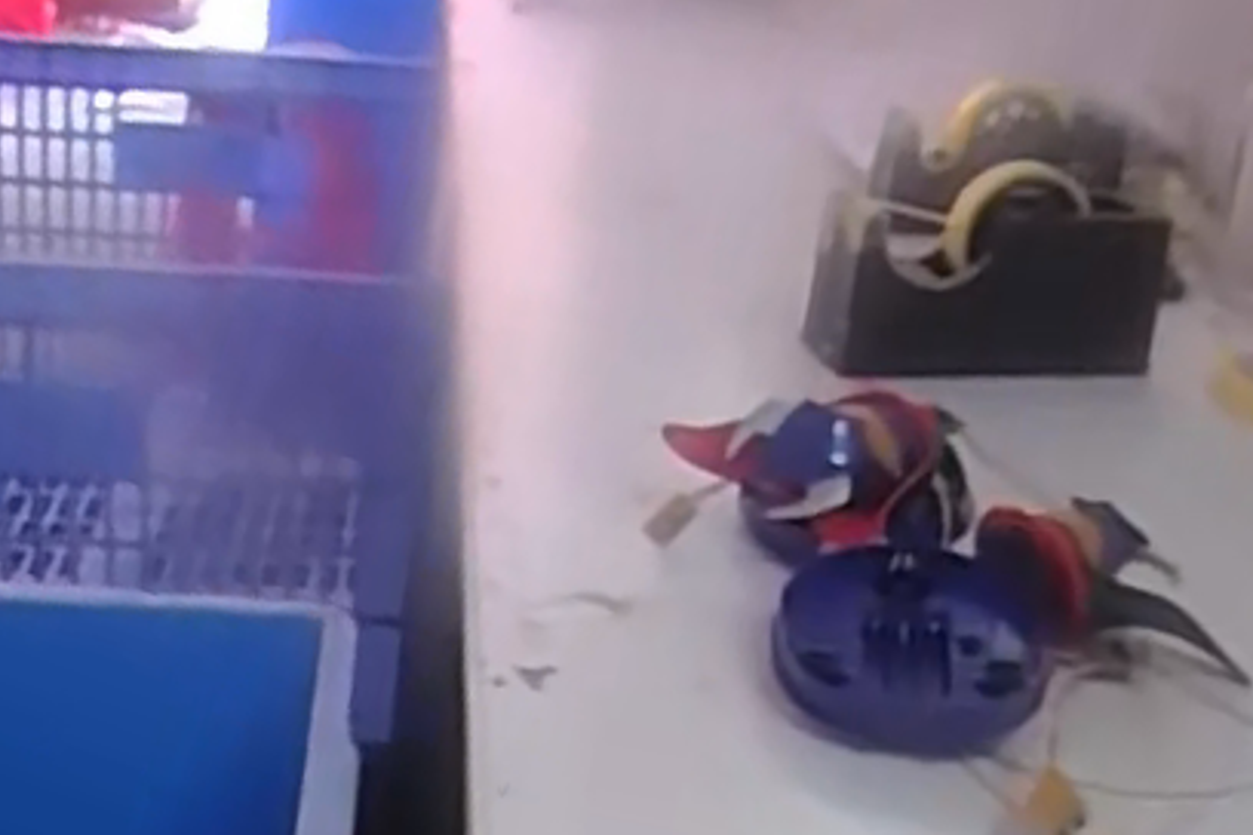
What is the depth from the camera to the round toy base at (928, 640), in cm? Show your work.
Opposite edges: (771, 652), (1052, 652)
Actual span across the line of sight ≈ 11.4 cm
Span in the image = 1052 - 771 = 281 px
Focal length ≈ 1730 px
Distance from the camera = focal length · actual span / span in the image = 1730 · 11.4 / 281 = 70.2 cm
